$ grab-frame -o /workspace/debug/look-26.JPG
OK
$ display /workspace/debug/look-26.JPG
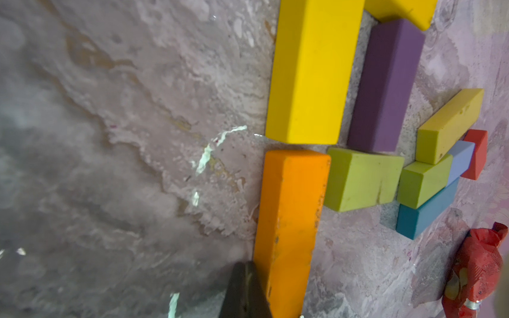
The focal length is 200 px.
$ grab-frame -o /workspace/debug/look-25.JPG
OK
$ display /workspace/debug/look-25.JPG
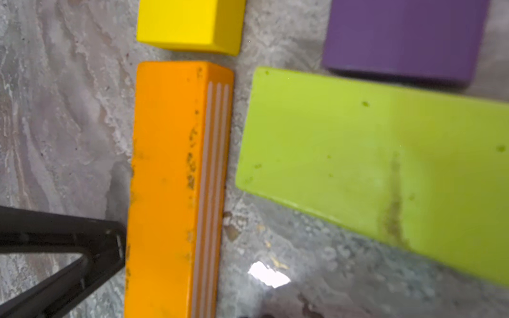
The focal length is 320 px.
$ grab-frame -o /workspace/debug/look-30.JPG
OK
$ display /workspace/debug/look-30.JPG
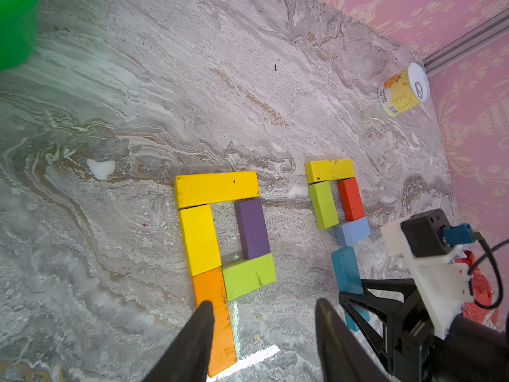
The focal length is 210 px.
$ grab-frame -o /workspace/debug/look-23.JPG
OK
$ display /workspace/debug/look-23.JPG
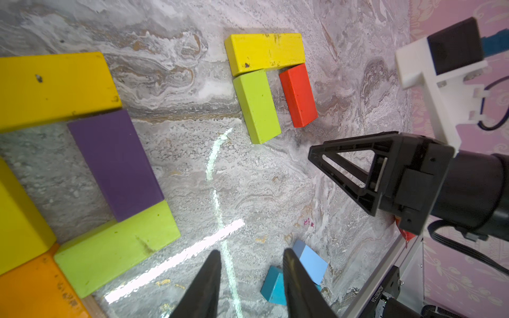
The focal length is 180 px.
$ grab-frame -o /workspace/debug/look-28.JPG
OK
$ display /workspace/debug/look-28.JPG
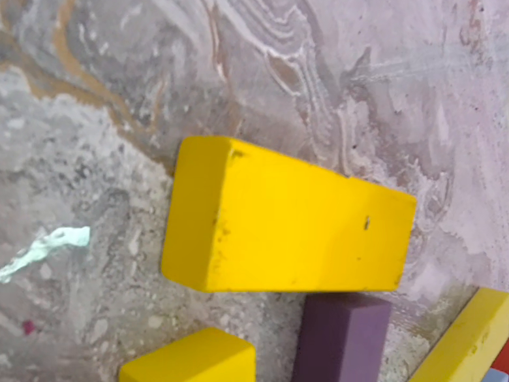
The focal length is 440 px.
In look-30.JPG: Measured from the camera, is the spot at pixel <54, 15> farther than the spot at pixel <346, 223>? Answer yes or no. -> No
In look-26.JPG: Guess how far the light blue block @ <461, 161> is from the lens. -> 20.8 centimetres
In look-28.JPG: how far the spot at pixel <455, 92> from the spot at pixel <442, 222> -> 5.1 centimetres
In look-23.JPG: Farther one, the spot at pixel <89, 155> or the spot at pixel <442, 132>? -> The spot at pixel <442, 132>
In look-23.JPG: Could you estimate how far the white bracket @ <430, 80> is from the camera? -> 13.8 centimetres
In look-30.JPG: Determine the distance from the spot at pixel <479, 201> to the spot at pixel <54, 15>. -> 85.7 centimetres
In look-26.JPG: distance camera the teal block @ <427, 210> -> 18.6 centimetres
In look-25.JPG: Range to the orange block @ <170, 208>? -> 9.7 centimetres
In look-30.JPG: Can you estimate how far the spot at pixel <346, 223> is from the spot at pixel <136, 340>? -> 27.8 centimetres
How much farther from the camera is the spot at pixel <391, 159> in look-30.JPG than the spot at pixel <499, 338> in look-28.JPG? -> 14.8 centimetres
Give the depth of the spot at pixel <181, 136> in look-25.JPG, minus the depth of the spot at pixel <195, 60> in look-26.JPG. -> 2.9 centimetres
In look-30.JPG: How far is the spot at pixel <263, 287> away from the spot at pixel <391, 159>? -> 35.3 centimetres
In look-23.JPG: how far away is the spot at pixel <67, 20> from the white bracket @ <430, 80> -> 25.0 centimetres
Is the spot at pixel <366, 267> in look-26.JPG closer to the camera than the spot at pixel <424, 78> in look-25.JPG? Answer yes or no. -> No
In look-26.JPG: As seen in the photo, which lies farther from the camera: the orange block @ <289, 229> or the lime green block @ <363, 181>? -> The lime green block
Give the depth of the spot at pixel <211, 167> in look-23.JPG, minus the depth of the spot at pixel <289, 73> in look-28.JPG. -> 3.2 centimetres
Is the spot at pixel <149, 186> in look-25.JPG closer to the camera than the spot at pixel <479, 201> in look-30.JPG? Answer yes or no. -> Yes
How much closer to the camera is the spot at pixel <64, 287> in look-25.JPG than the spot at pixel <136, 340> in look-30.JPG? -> 8.2 centimetres
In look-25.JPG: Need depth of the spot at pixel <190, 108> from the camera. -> 9.0 centimetres
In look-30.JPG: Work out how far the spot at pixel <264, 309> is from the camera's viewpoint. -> 24.8 centimetres
